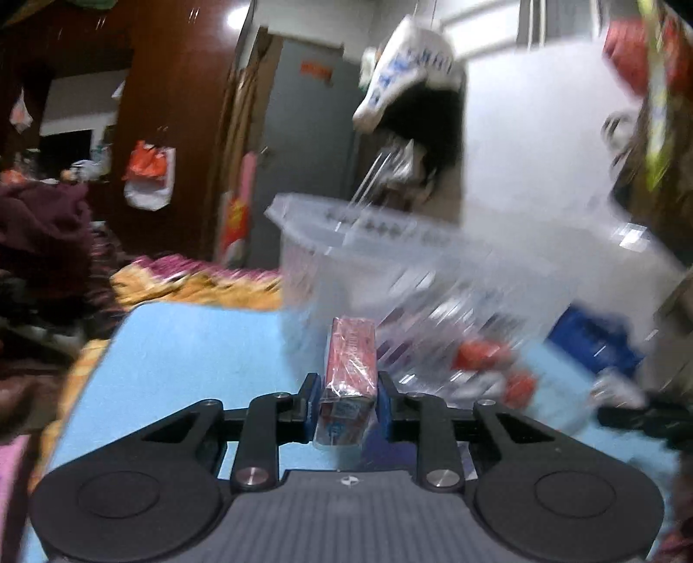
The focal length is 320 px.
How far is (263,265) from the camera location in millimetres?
2627

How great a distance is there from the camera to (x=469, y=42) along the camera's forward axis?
1.067 metres

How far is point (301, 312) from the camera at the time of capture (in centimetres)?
23.7

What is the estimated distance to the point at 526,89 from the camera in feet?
2.753

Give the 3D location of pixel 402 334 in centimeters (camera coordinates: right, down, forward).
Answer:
(3.8, 1.8, 21.8)

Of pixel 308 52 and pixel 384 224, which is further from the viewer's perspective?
pixel 308 52

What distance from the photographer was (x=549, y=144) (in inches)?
31.23

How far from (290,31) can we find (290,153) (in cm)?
121.0

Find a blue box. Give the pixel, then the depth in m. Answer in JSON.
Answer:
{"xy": [594, 342], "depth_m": 0.631}

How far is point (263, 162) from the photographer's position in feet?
7.554

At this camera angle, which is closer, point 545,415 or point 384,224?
point 545,415

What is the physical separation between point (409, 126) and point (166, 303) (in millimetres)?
1151

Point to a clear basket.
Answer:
(390, 269)

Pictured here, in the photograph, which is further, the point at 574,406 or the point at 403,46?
the point at 403,46

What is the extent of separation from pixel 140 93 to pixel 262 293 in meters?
1.880

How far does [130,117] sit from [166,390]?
2339 millimetres

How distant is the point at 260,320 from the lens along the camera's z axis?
0.336m

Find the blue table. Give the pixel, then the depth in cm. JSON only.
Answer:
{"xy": [195, 347], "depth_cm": 26.0}

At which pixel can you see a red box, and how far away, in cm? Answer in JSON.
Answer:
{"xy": [350, 360], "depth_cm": 14.1}

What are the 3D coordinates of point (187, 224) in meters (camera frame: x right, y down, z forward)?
(-1.108, -0.586, 2.018)

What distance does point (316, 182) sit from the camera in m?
2.526
